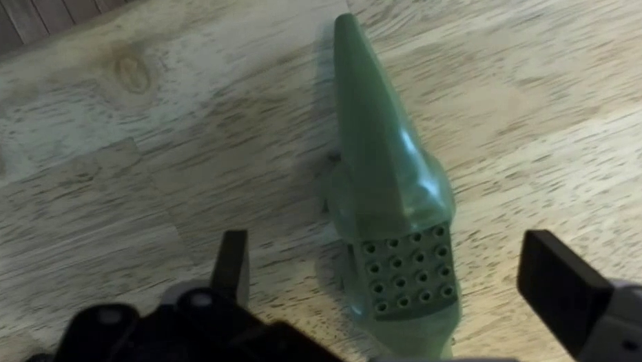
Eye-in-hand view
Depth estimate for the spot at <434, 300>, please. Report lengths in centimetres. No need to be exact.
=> Close to 18 centimetres.
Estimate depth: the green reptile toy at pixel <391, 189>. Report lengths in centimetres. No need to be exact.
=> The green reptile toy at pixel <391, 189> sits about 17 centimetres away.
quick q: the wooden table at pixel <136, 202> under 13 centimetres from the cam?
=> No
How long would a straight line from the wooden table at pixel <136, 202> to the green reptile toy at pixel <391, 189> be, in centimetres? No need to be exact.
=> Close to 11 centimetres.
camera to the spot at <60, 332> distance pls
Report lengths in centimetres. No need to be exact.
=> I'd estimate 23 centimetres.
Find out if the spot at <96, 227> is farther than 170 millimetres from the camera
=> Yes
